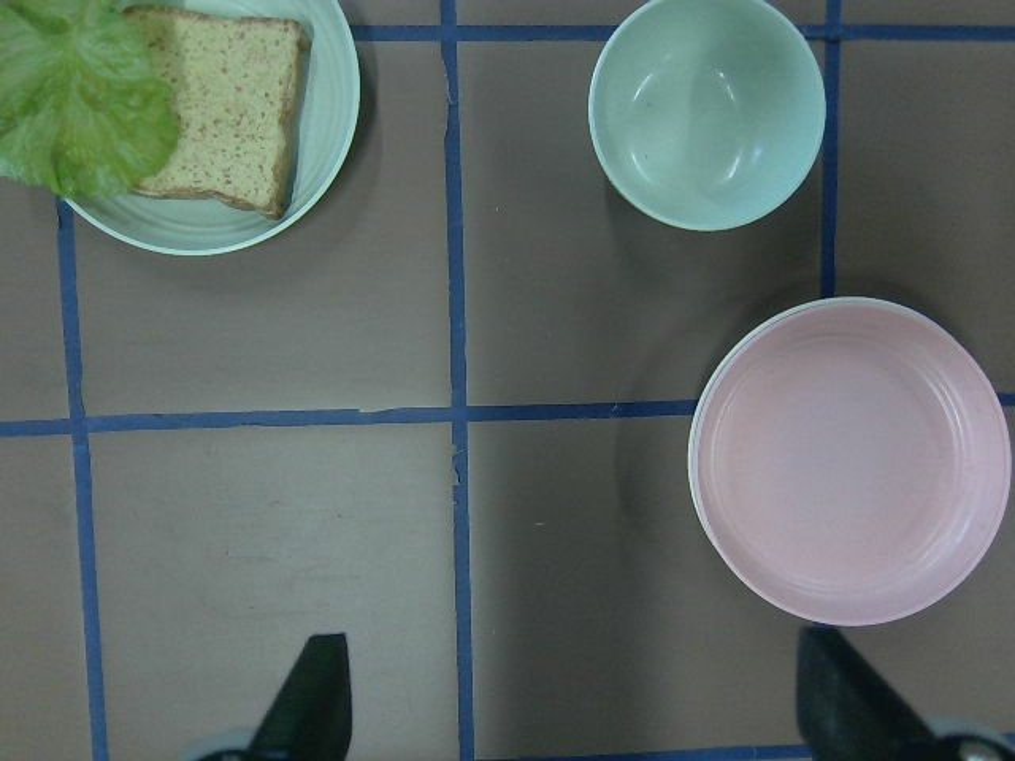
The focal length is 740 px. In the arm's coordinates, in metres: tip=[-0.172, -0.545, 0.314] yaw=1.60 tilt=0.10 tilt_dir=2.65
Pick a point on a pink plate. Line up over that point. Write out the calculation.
Pink plate: at (850, 452)
Spot straight below the gripper: (511, 457)
Error right in the image ≈ 0.224 m
Error up in the image ≈ -0.001 m
Image right, in the arm's axes = (cos(yaw), sin(yaw)) = (cos(1.60), sin(1.60)) = (-0.029, 1.000)
Image up, in the arm's axes = (-sin(yaw), cos(yaw)) = (-1.000, -0.029)
Move = error right × image right + error up × image up = 0.224 × (-0.029, 1.000) + (-0.001) × (-1.000, -0.029) = (-0.005, 0.224) m
New position = tip + move = (-0.172, -0.545) + (-0.005, 0.224) = (-0.177, -0.321) m
Length of the move = √((-0.005)² + 0.224²) = 0.224 m
Already lined up (within 0.02 m)? 0.224 ≥ 0.02, so no
